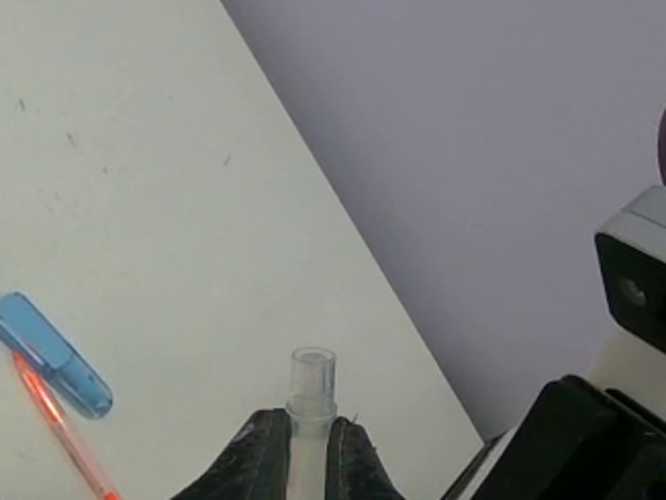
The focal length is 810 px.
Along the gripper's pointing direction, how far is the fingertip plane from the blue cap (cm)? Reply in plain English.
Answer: The blue cap is 20.5 cm ahead.
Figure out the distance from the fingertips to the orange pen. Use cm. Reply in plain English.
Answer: The orange pen is 32.9 cm away.
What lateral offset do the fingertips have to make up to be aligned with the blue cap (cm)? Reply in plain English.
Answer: 17.2 cm left or so.
